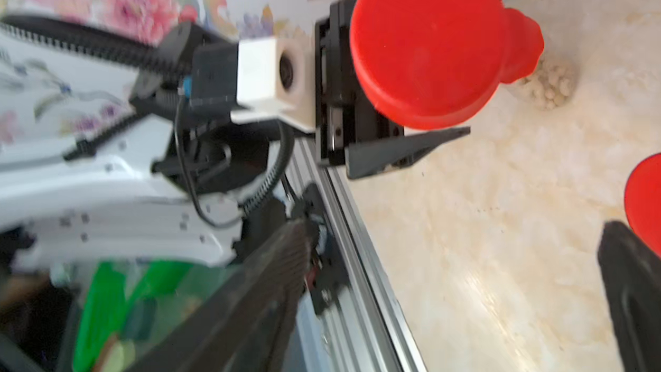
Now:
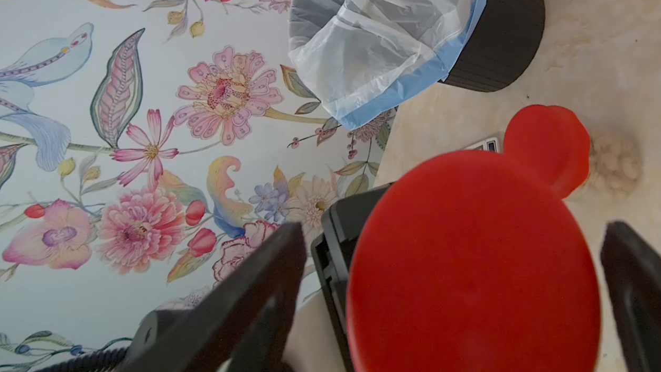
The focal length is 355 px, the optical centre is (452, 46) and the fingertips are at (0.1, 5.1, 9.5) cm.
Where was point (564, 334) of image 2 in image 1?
[474, 64]
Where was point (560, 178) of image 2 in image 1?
[510, 65]
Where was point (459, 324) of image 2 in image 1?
[418, 37]
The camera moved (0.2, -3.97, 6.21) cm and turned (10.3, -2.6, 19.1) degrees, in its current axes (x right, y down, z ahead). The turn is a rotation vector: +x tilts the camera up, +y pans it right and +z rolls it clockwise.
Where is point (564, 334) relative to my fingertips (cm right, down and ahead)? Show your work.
Same point in image 1: (474, 64)
Lens distortion: small
Without the rotation = (474, 64) rotated by (-10.3, 2.6, -19.1) degrees = (506, 117)
Shift in y = 117 - 334 = -217 px
Pixels from centre = 117 - 46 = 71 px
Depth = (focal length * move down - pixels from centre * move ahead) / shift = (355 * (-3.97) - 71 * 6.21) / (-217) = (-1409.35 - 440.91) / (-217) = -1850.26 / (-217) = 8.5 cm
Right of the camera ≈ 2.7 cm
Down from the camera ≈ 6.5 cm
Offset = (right, down, depth) - fingertips = (2.7, 6.5, 8.5) - (0.1, 5.1, 9.5) = (2.6, 1.4, -1.0) cm
If I closed now, would that point be between the fingertips? maybe
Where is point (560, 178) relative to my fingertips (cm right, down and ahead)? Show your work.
Same point in image 1: (510, 65)
Lens distortion: small, but non-square pixels can throw off triangulation
Estimated depth ≈ 27.2 cm
Right of the camera ≈ 8.3 cm
Down from the camera ≈ 9.4 cm
Offset = (right, down, depth) - fingertips = (8.3, 9.4, 27.2) - (0.1, 5.1, 9.5) = (8.2, 4.3, 17.7) cm
If I closed now, would that point be between the fingertips? no
